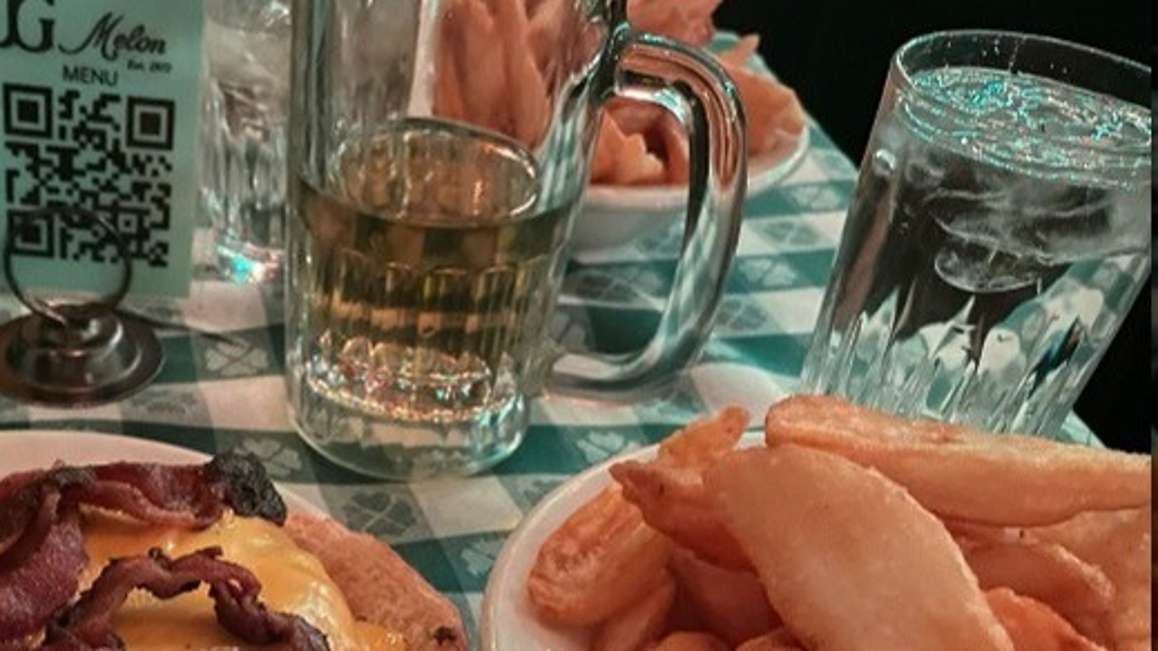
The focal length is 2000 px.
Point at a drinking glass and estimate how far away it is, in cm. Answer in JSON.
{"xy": [989, 232], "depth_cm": 58.0}
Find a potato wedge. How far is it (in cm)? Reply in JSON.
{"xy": [898, 638], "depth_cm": 40.9}
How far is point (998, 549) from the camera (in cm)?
44.0
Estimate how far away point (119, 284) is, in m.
0.688
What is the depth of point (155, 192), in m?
0.670
